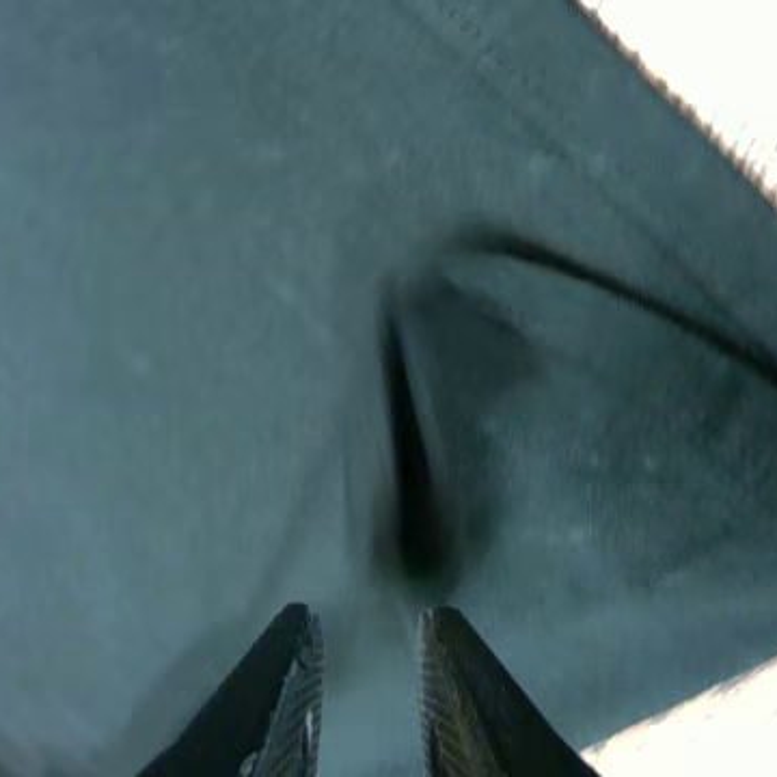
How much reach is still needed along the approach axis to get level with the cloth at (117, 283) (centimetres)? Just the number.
10.5
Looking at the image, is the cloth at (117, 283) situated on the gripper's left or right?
left
